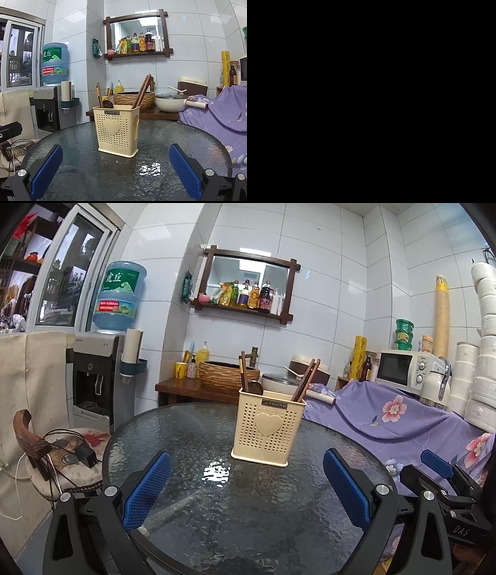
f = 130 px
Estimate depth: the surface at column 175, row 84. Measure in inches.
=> 52.2 inches
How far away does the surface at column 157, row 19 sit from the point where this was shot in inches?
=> 50.5 inches
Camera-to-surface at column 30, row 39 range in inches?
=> 40.7 inches
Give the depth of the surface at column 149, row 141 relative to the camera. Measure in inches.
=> 20.0 inches
